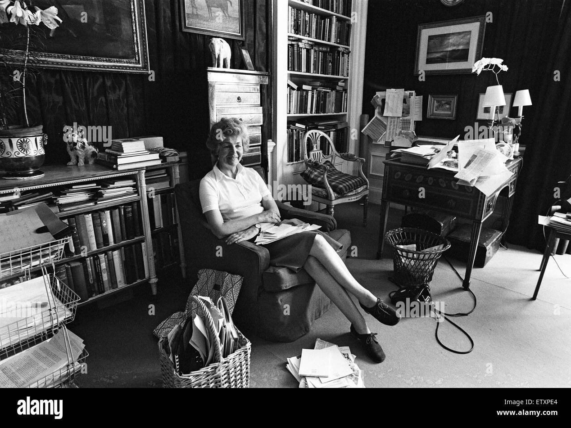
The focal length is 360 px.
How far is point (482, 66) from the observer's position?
2995 mm

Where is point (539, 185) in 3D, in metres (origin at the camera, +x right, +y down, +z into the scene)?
(2.31, -0.26, 3.25)

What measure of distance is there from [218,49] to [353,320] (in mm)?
2112

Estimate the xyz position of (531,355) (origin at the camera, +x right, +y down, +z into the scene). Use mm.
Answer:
(1343, 771, 1946)

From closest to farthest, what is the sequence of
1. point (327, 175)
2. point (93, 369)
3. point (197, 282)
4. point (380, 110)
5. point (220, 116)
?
1. point (93, 369)
2. point (197, 282)
3. point (220, 116)
4. point (327, 175)
5. point (380, 110)

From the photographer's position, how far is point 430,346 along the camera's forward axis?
203 cm

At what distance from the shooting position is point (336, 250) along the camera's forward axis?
2.22m

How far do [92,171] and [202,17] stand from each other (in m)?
1.52

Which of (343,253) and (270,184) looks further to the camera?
(270,184)

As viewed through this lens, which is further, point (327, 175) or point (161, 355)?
point (327, 175)

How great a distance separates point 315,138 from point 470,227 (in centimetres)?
180

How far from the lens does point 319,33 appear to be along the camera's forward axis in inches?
153

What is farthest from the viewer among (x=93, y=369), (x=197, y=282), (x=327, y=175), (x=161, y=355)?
(x=327, y=175)

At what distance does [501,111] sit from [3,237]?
4015 millimetres

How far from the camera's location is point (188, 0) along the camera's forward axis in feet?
8.69

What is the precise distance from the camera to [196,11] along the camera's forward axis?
2708 millimetres

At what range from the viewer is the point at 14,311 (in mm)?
1422

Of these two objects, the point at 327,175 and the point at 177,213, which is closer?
the point at 177,213

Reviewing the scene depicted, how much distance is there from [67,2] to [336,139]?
2.92 metres

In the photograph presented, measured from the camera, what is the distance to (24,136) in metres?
1.80

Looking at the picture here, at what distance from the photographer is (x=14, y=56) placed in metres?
1.90

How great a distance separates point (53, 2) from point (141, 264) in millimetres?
1628

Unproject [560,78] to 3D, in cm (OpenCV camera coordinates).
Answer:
(233, -114, 301)
